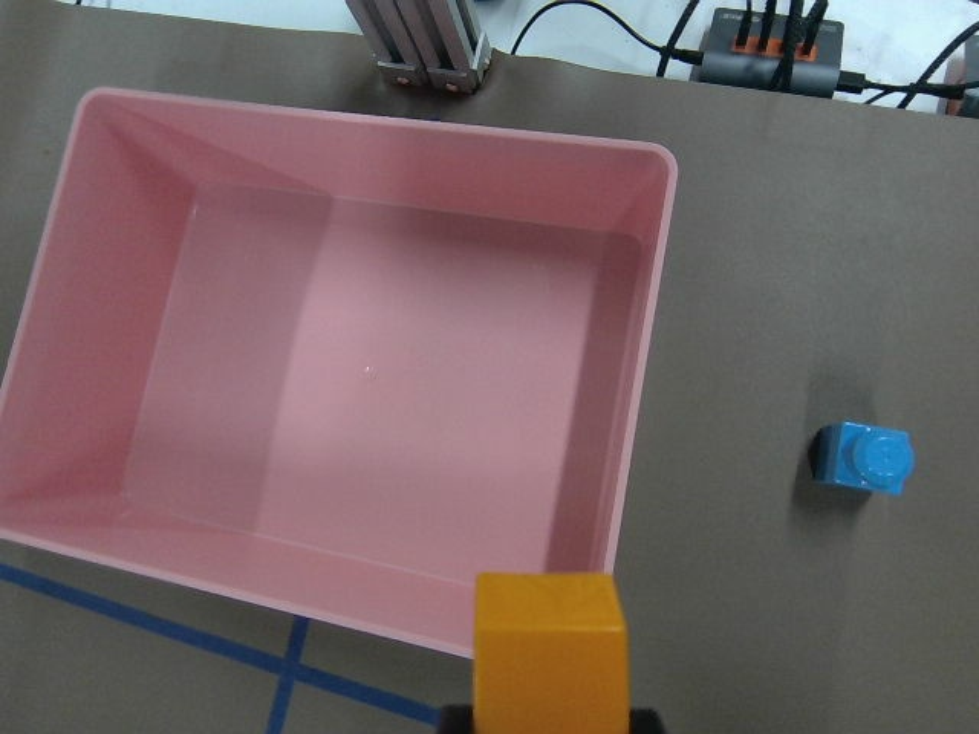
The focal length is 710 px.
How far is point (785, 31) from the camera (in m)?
0.493
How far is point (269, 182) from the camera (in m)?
0.462
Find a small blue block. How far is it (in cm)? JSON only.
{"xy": [858, 457], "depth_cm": 33.6}
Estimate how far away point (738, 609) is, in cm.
38.3
